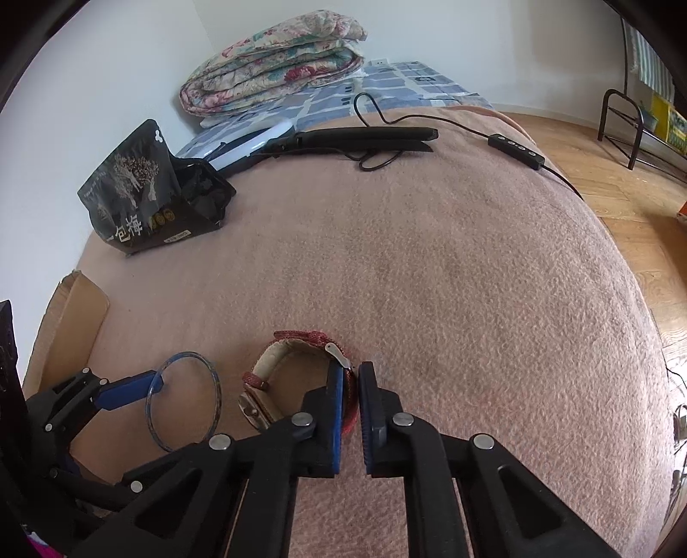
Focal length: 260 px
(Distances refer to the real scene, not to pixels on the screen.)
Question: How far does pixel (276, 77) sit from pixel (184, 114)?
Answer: I get 44.4 cm.

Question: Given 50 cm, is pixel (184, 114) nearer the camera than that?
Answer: No.

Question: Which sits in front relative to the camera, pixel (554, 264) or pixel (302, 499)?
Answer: Looks like pixel (302, 499).

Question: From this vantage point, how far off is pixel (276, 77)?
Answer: Roughly 69.1 cm from the viewpoint.

